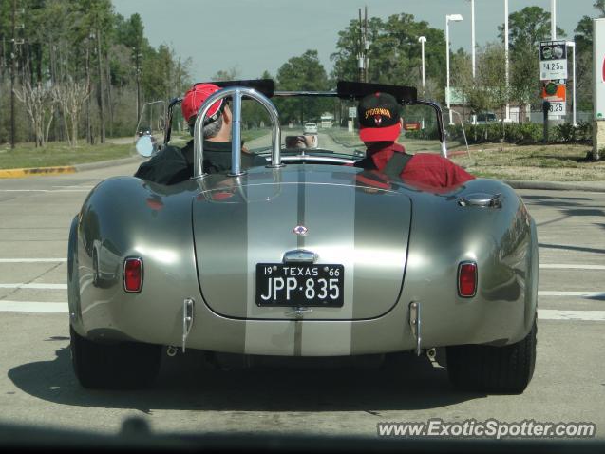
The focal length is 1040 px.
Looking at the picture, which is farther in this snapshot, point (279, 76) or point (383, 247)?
point (279, 76)

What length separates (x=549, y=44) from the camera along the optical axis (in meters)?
31.9

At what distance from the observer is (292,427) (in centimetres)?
439

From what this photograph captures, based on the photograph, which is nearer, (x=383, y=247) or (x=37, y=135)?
(x=383, y=247)

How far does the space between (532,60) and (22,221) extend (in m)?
35.1

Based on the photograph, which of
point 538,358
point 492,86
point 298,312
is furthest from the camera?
point 492,86

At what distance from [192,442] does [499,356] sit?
5.11 feet

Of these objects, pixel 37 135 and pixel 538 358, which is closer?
pixel 538 358

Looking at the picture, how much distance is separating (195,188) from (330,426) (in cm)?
132

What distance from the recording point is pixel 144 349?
489 centimetres

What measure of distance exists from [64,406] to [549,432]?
217 centimetres

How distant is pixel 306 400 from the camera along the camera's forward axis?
194 inches

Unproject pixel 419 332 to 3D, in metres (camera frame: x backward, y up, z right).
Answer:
(-4.27, -0.43, 0.48)

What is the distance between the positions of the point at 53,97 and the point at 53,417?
57323 millimetres

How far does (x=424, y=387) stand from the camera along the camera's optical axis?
516 centimetres

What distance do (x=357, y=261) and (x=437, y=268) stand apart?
0.33 m

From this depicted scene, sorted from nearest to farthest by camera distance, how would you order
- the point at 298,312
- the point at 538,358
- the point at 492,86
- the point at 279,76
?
the point at 298,312 < the point at 538,358 < the point at 279,76 < the point at 492,86

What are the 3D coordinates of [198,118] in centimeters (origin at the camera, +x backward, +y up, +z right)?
(-523, 55, -52)

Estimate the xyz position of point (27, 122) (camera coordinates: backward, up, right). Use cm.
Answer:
(-7695, 775, -2033)

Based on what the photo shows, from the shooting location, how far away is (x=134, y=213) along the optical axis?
4.57m

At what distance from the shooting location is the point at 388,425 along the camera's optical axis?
4.41 m

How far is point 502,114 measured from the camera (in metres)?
45.4

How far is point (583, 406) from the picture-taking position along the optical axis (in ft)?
15.7
